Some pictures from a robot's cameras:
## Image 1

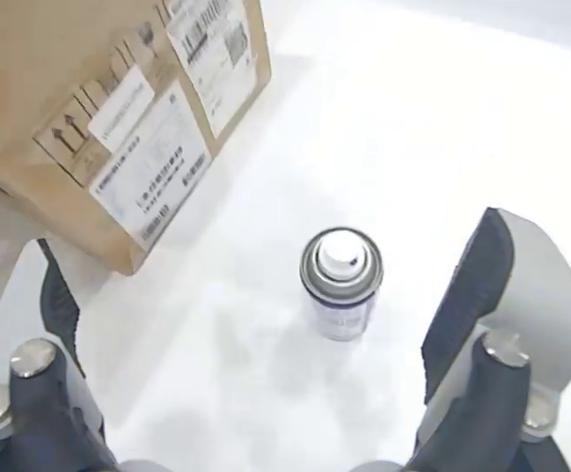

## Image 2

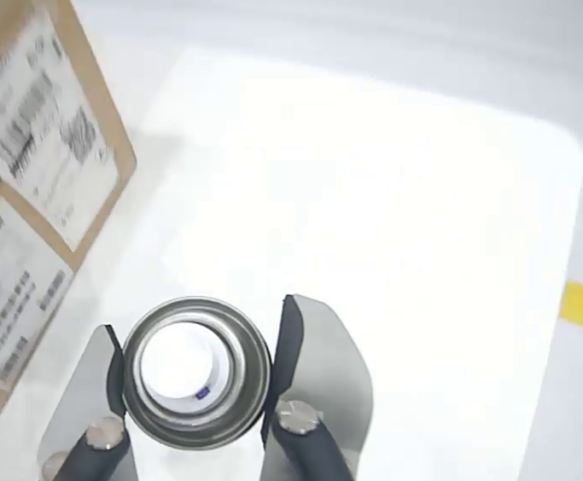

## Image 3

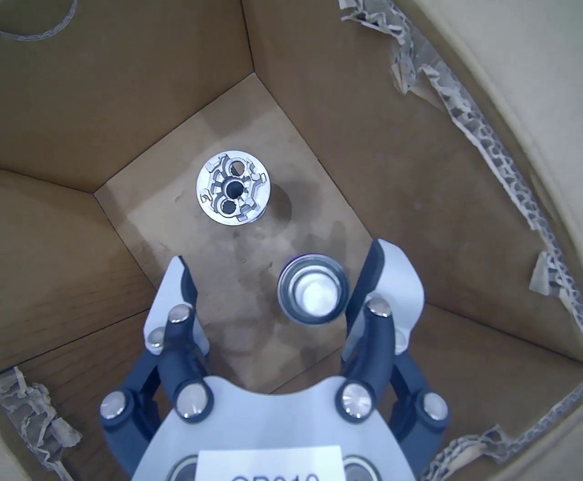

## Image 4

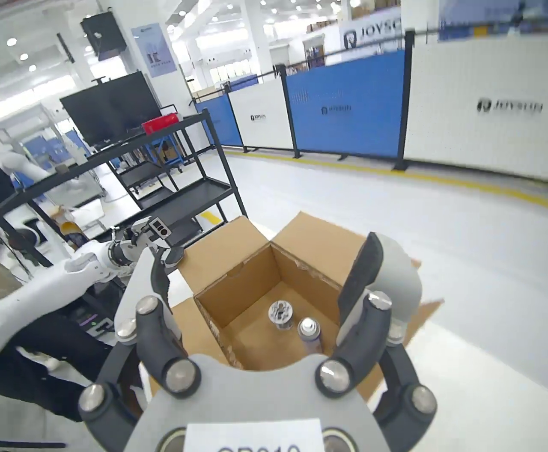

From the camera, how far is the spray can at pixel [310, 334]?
Maybe 38.1 centimeters.
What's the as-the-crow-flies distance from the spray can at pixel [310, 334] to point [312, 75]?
Approximately 270.9 centimeters.
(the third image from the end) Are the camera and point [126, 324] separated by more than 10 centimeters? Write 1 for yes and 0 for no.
1
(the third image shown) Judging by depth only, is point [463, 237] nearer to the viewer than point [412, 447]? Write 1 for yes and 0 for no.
0
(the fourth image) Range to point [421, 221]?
153.2 centimeters or so.
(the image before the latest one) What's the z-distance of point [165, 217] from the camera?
23.1 centimeters.
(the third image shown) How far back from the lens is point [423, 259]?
It's about 15.7 centimeters away.
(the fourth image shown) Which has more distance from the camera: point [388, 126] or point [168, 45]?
Point [168, 45] is the farther one.
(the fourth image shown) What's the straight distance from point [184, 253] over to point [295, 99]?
Approximately 272.0 centimeters.
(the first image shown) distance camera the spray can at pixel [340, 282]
Somewhere near 21.7 centimeters.
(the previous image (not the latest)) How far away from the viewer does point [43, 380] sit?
Roughly 10.9 centimeters.
